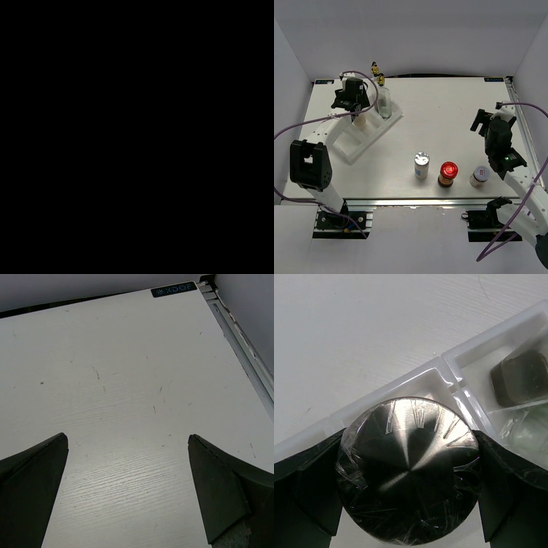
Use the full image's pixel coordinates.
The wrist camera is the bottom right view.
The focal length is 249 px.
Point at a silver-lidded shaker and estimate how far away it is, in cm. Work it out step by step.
Location: (408, 468)
Opposite edges: (408, 397), (408, 544)
Size in pixels = 544 - 397 = 147 px
Real size ≈ 6.3 cm
Depth = focal length * real size / size in pixels = 249 * 6.3 / 147 = 10.7 cm
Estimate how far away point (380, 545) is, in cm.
29.4
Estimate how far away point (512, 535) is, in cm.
8.1
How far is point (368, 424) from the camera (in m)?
0.110
